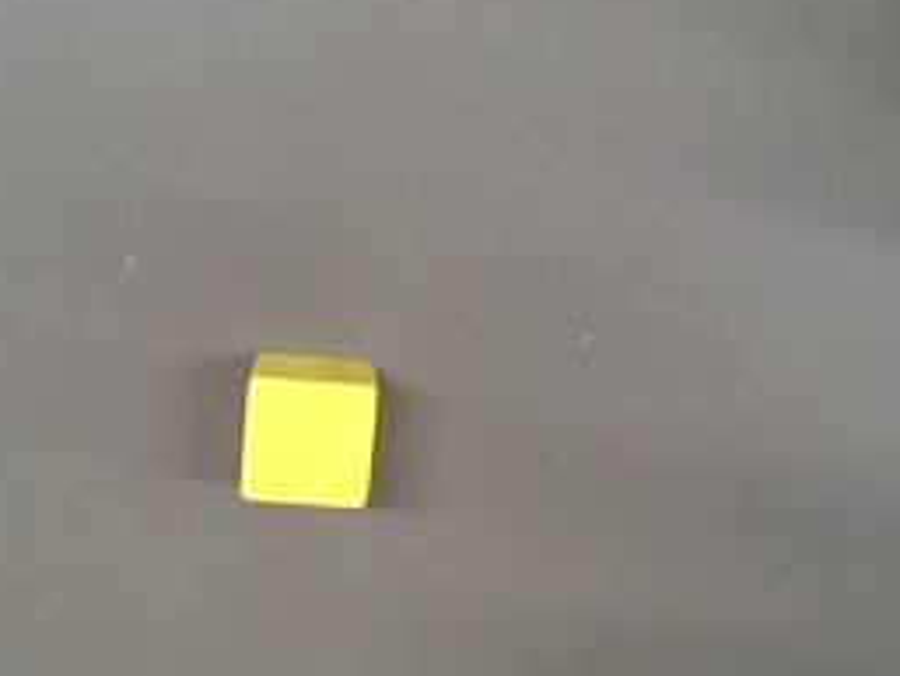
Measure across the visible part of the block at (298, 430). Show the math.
True size ~ 5.1 cm
Edges: (245, 426), (377, 436)
Apparent size = sqrt((377 - 245)**2 + (436 - 426)**2) = 132 px
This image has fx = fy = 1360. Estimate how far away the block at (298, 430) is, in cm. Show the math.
Distance from the camera = focal length * true size / apparent size = 1360 * 5.1 / 132 = 52.5 cm
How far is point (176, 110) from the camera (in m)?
0.546
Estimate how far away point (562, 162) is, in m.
0.550
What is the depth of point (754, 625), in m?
0.583
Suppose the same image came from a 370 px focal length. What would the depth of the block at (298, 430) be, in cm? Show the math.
Distance from the camera = focal length * true size / apparent size = 370 * 5.1 / 132 = 14.3 cm
